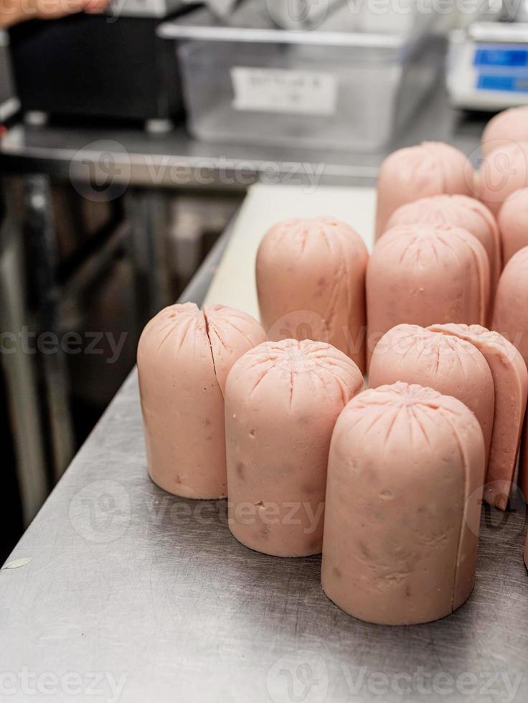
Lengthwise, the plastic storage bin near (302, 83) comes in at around 0.40 m.
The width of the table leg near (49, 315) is 0.03 m.
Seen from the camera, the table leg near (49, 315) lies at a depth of 2.08 m.
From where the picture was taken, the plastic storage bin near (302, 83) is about 1.95 m away.
